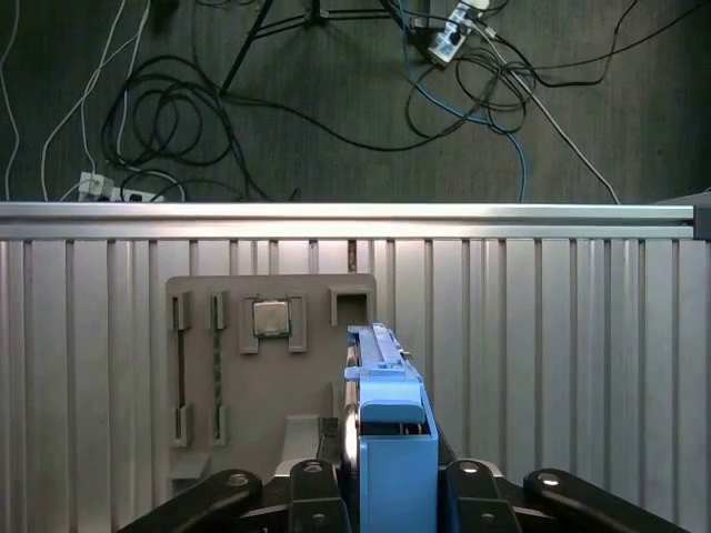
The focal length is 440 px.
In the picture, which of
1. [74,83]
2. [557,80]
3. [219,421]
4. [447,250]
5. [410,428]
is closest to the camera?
[410,428]

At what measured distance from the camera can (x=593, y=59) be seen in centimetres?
136.9

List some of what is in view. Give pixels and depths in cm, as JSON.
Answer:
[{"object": "disk", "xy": [389, 426], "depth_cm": 12.0}, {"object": "grey fixture tray", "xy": [223, 379], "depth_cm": 43.1}, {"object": "slatted metal table", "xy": [557, 332], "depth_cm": 47.2}, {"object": "processor chip", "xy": [269, 320], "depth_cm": 42.6}]

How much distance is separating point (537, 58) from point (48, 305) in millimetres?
1450

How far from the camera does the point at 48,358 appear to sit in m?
0.43

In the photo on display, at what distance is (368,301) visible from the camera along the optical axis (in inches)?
16.40

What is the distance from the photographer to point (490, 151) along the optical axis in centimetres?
134.9

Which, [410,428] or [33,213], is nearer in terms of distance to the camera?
[410,428]

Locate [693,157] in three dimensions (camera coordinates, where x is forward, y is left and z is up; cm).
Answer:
(139.3, -108.6, 36.9)

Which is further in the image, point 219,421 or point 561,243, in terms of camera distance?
point 561,243

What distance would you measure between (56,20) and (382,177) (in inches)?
40.84

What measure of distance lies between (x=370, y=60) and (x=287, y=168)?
412 mm

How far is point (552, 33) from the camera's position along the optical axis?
1.36 metres

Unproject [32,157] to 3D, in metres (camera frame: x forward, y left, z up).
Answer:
(1.233, 0.916, 0.326)

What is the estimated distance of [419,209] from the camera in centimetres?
45.9

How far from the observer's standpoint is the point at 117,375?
0.43m

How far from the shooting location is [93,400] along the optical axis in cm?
43.2

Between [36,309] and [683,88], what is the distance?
178.1 cm
